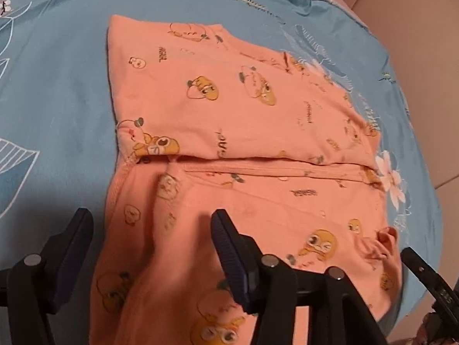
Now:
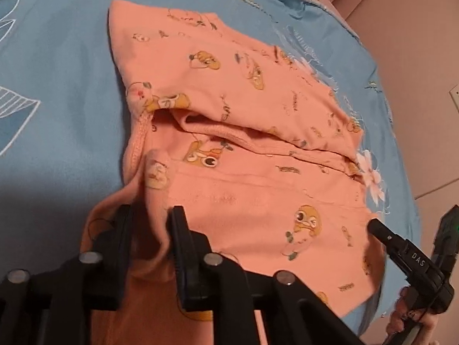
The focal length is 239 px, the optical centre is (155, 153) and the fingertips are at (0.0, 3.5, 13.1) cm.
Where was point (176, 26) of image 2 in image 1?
[179, 44]
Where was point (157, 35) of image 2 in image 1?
[156, 61]
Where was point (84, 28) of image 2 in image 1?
[80, 60]
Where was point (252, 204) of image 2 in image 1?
[265, 238]
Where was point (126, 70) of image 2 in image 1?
[124, 107]
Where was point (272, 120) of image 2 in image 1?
[285, 140]
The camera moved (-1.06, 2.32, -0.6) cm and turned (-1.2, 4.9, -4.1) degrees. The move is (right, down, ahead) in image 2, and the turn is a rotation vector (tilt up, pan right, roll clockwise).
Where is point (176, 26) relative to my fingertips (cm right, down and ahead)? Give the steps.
In image 1: (179, 44)
Lens distortion: too large to triangulate
Depth by eye ≈ 20.2 cm
Right of the camera ≈ 1.9 cm
Down from the camera ≈ -12.0 cm
Offset = (right, down, depth) - fingertips = (1.9, -12.0, 20.2) - (0.0, 3.5, 13.1) = (1.9, -15.5, 7.1) cm
If I closed now, would that point be between the fingertips? no
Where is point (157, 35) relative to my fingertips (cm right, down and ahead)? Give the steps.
In image 1: (156, 61)
Lens distortion: too large to triangulate
Depth by eye ≈ 17.7 cm
Right of the camera ≈ 0.2 cm
Down from the camera ≈ -9.6 cm
Offset = (right, down, depth) - fingertips = (0.2, -9.6, 17.7) - (0.0, 3.5, 13.1) = (0.2, -13.1, 4.6) cm
If I closed now, would that point be between the fingertips? no
